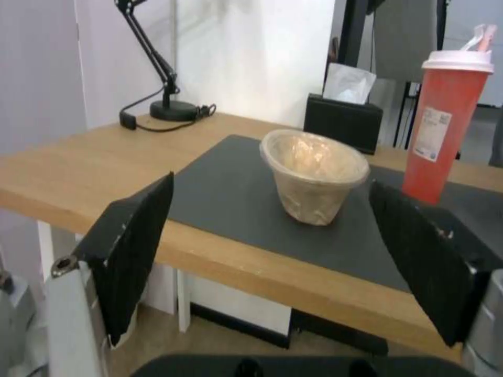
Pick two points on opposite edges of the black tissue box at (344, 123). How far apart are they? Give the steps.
Physical size ≈ 19.5 cm
Endpoints: (305, 116), (378, 130)
Size in the image = √((378 - 305)² + (130 - 116)²) = 74 px
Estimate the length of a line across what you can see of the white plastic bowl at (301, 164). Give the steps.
Physical size ≈ 13.7 cm
Endpoints: (265, 135), (344, 199)
Size in the image = √((344 - 265)² + (199 - 135)²) = 102 px
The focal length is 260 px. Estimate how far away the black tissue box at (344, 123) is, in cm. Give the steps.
Depth = focal length × physical size / size in the image = 260 × 19.5 / 74 = 68.5 cm
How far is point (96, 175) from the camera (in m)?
0.413
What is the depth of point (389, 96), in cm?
272.0
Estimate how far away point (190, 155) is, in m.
0.527
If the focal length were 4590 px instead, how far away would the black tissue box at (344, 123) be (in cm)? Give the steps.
Depth = focal length × physical size / size in the image = 4590 × 19.5 / 74 = 1209.5 cm
